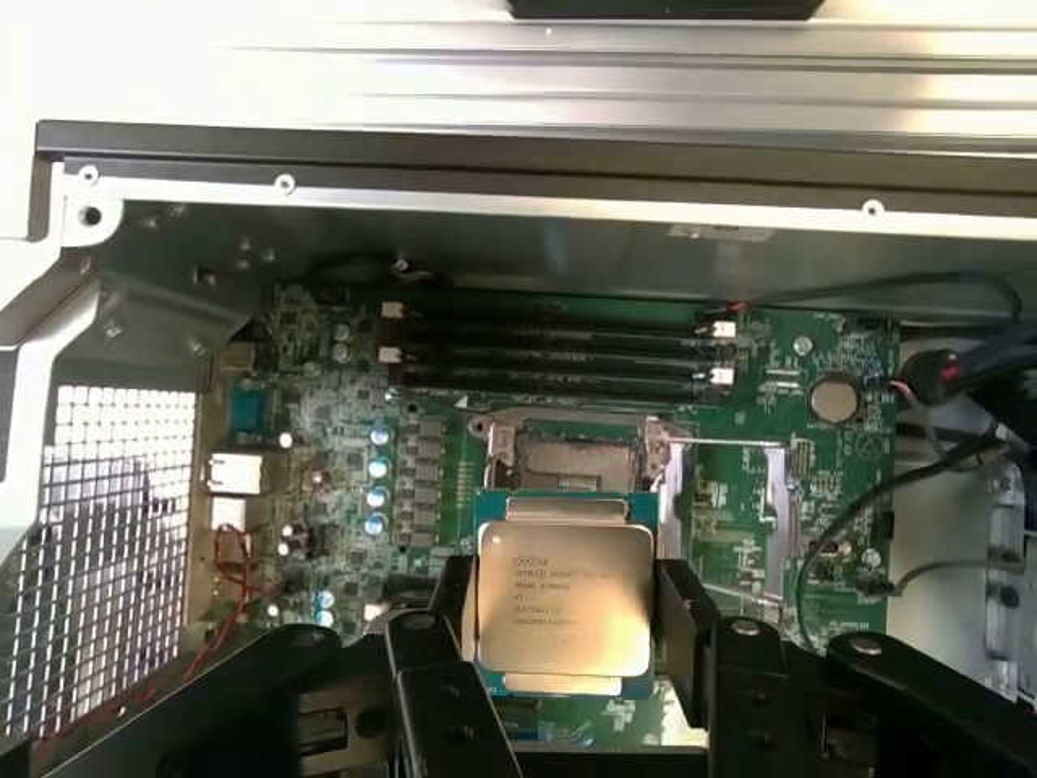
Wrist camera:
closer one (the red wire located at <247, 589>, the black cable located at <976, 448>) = The black cable
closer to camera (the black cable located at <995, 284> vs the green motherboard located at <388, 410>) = The black cable
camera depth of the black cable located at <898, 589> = 26 centimetres
